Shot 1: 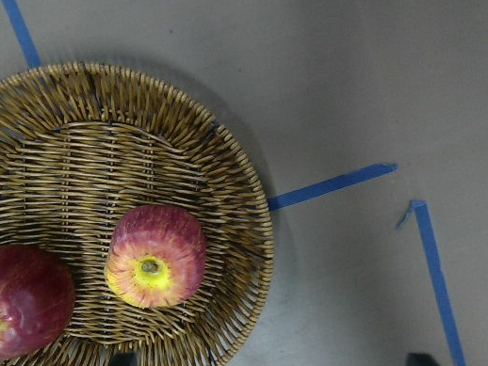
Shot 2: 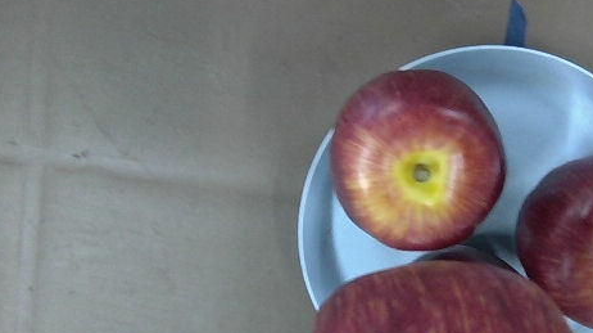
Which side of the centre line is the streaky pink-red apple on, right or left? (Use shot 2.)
Right
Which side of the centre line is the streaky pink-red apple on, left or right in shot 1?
Left
